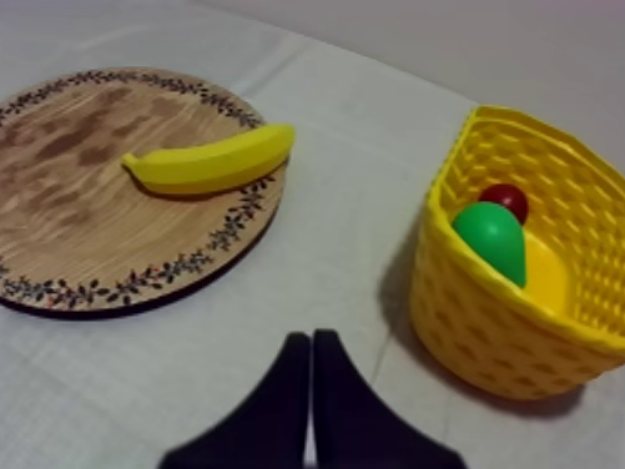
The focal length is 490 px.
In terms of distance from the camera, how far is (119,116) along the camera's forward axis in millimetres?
420

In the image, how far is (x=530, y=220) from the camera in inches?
16.52

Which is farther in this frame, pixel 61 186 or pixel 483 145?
pixel 483 145

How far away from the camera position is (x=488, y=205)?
347mm

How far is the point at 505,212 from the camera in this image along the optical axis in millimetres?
347

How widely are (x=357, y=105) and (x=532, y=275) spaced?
0.26 m

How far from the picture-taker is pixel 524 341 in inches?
9.65

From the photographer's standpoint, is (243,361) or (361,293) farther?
(361,293)

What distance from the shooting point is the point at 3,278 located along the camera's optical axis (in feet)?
0.89

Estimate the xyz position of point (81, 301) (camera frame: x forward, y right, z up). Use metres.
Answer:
(0.275, -0.143, -0.041)

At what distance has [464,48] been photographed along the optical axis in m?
0.57

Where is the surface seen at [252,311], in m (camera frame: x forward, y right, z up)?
(0.312, -0.039, -0.050)

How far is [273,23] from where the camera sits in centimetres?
62.4

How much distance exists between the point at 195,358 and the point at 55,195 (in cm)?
17.7

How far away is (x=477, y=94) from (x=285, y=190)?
0.34 metres

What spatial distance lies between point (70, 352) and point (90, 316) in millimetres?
28

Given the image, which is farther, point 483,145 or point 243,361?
point 483,145
